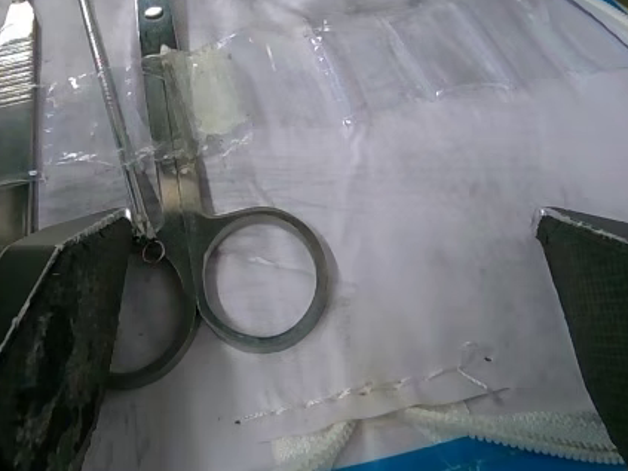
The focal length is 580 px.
### Need depth of the spot at (536, 235) from the camera.
106 millimeters

### Measure the thin probe near (107, 97) to the spot at (607, 302), straight line.
105 millimeters

### Which has the lower depth value, the thin probe near (107, 97) or the spot at (147, 439)?
the spot at (147, 439)

### depth of the spot at (126, 146)
117 millimeters

